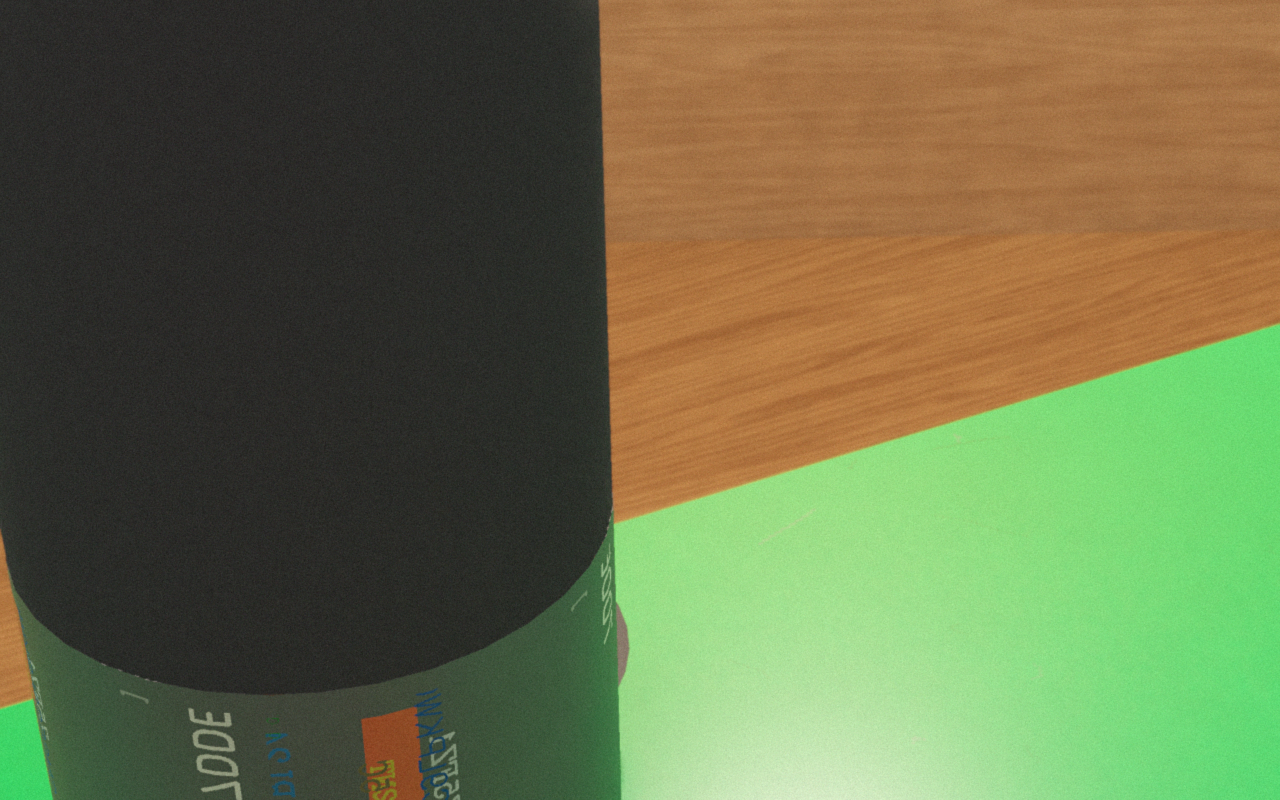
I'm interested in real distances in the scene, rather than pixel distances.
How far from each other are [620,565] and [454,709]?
0.275 metres

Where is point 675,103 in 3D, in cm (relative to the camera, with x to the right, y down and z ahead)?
(3.8, -31.6, 252.9)

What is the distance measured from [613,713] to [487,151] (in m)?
0.110

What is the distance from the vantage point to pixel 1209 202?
102.34 inches

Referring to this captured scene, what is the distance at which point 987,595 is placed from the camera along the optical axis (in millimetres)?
582

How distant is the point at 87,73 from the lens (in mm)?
271

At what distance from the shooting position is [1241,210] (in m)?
2.605

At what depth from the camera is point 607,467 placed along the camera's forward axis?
1.106 ft

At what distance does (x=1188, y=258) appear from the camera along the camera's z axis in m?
2.566

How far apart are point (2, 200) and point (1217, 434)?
0.428 m

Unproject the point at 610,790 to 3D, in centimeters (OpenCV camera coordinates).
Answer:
(-0.5, 6.0, 36.3)

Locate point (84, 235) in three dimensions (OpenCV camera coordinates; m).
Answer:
(-0.065, -0.019, 0.277)

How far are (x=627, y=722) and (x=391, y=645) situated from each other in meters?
0.239

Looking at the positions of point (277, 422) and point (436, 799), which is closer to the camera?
point (277, 422)

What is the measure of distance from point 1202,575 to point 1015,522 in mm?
49

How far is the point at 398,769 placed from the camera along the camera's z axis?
1.052 ft

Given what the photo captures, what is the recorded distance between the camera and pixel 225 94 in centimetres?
26.9

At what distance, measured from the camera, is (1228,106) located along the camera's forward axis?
2538 mm

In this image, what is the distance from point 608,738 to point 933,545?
0.255 meters

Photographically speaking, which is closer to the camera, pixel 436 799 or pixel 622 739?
pixel 436 799

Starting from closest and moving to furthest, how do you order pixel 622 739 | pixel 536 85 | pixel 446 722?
pixel 536 85, pixel 446 722, pixel 622 739

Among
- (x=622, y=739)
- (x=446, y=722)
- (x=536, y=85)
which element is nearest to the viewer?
(x=536, y=85)

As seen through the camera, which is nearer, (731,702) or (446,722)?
(446,722)
